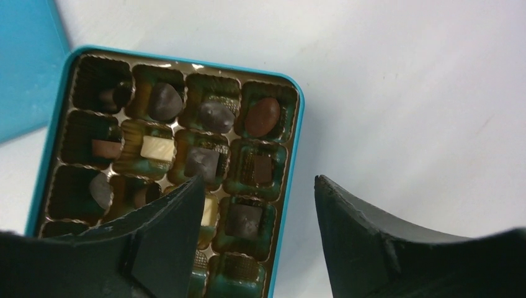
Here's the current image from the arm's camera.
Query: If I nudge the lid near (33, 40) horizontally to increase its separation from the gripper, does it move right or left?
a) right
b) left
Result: b
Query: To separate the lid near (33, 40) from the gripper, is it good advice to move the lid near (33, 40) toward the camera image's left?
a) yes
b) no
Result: a
